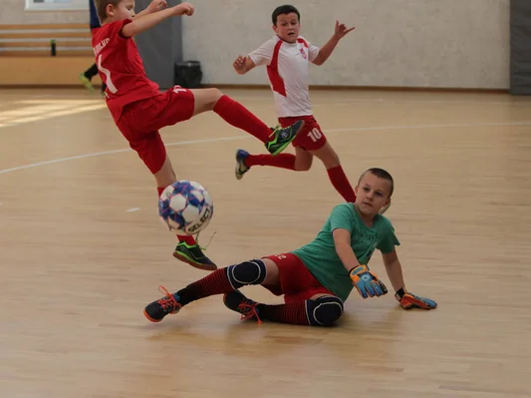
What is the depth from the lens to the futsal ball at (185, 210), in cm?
879.4
